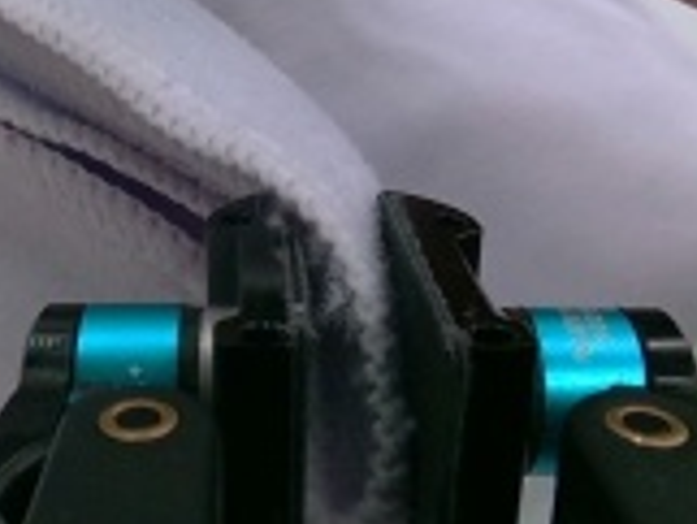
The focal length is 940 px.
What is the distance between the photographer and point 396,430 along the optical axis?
0.309 ft

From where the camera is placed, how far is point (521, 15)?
0.347m

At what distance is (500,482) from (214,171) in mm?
45

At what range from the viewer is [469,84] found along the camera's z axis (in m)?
0.300

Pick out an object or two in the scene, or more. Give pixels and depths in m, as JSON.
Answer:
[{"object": "towel", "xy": [62, 80], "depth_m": 0.106}]

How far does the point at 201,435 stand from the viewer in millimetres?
68

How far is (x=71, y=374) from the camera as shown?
7.9cm

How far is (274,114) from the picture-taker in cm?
11.2

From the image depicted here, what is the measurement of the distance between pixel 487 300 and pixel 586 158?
0.225 meters

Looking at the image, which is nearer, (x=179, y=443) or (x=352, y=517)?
(x=179, y=443)

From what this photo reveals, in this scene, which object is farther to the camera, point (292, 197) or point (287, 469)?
point (292, 197)

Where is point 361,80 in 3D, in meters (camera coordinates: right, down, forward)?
(0.003, -0.054, 0.277)

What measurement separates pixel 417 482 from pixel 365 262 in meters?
0.023

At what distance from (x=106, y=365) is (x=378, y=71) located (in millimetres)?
217

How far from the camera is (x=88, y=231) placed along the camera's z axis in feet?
0.406

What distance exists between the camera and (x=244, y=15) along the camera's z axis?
0.901 ft

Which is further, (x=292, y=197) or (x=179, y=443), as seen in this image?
(x=292, y=197)

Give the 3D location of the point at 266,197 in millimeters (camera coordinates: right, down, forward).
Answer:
(-9, -7, 101)
